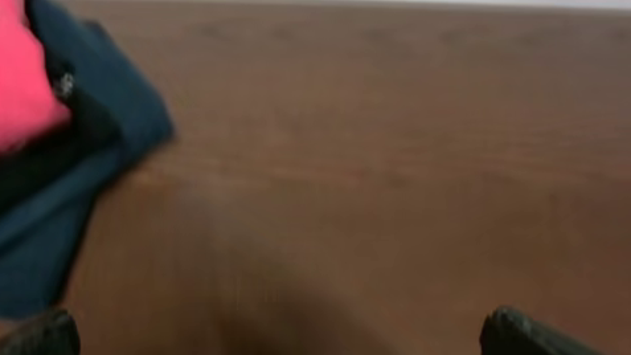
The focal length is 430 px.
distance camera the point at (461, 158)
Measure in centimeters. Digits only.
37.0
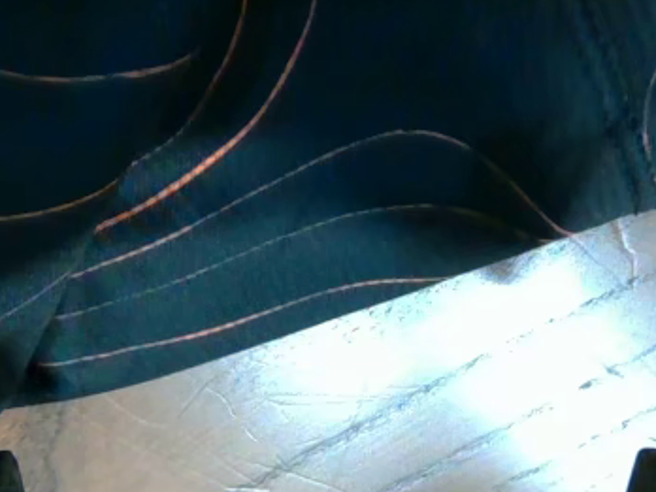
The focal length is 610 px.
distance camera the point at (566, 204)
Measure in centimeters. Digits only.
9.7
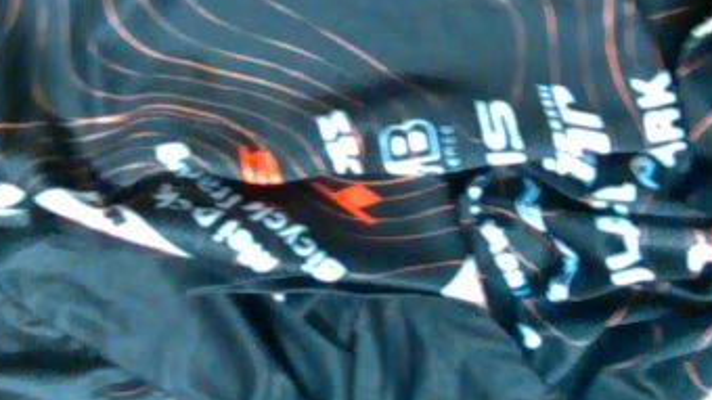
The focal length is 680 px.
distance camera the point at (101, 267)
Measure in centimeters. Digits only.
26.0
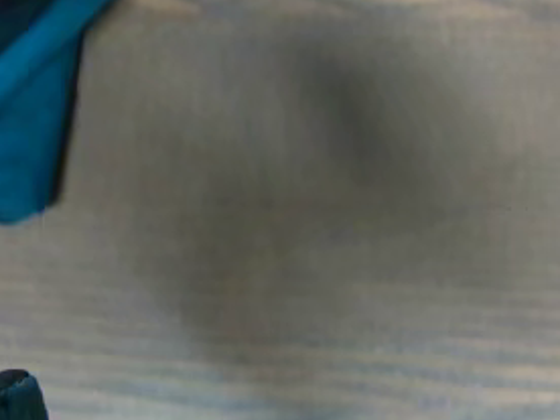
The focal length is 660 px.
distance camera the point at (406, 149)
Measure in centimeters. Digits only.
29.6
